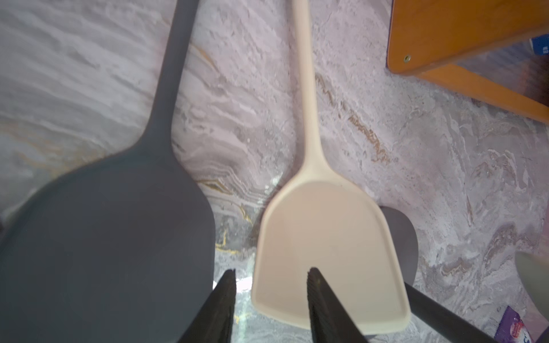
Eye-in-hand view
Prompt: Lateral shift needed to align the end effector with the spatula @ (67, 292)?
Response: 114mm left

